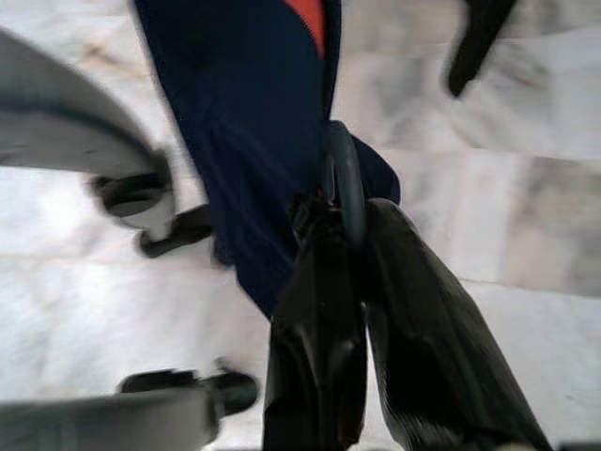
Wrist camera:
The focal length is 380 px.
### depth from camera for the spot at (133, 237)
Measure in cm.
76 cm

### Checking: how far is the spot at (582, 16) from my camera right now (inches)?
38 in

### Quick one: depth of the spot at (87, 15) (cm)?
95 cm

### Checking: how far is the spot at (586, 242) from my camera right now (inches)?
32 in

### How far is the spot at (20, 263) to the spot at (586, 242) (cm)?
116 cm

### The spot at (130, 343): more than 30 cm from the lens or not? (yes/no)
Yes

